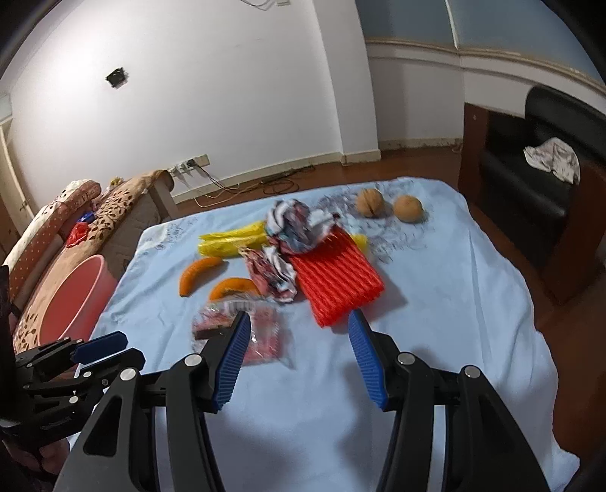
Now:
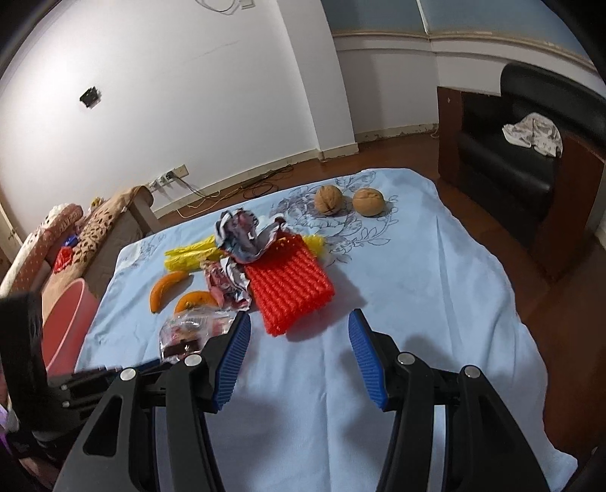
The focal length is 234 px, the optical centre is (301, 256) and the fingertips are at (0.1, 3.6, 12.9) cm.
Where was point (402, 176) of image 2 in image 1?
[437, 188]
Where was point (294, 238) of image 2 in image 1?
[342, 234]
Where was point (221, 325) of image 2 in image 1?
[265, 314]
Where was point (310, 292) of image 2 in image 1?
[362, 286]
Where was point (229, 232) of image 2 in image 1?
[286, 220]
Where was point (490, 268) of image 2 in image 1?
[515, 281]
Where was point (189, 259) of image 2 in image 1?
[226, 245]
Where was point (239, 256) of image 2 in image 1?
[293, 245]
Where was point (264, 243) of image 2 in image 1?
[316, 236]
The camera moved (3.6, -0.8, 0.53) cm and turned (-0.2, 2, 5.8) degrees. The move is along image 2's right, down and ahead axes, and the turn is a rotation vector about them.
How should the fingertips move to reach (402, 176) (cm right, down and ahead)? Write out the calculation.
Same point in image 1: (437, 188)
Lens distortion: too large to triangulate
Depth ≈ 28.1 cm
Right of the camera ≈ 13.6 cm
Down from the camera ≈ -10.9 cm
From the fingertips = (right, down, depth) - fingertips = (13.6, -10.9, 28.1) - (0.1, 3.6, 12.9) = (13.5, -14.5, 15.2) cm
Is that point where the fingertips would close? no
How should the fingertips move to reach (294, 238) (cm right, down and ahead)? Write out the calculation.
Same point in image 1: (342, 234)
Lens distortion: small
Corrected for the turn = (342, 234) rotated by (0.2, -2, -5.8) degrees = (331, 230)
Parallax in x = 331 - 294 = 37 px
Pixels from centre = 331 - 301 = 30 px
Depth = (focal length * move right - pixels from centre * move ahead) / parallax = (234 * 3.6 - 30 * 0.53) / 37 = (842.4 - 15.9) / 37 = 826.5 / 37 = 22.3 cm
Right of the camera = (x - centre x) * depth / focal length = (294 - 301) * 22.3 / 234 = -0.7 cm
Down from the camera = (y - centre y) * depth / focal length = (238 - 256) * 22.3 / 234 = -1.7 cm
From the fingertips = (right, down, depth) - fingertips = (-0.7, -1.7, 22.3) - (0.1, 3.6, 12.9) = (-0.8, -5.3, 9.4) cm
Is that point where the fingertips would close? no
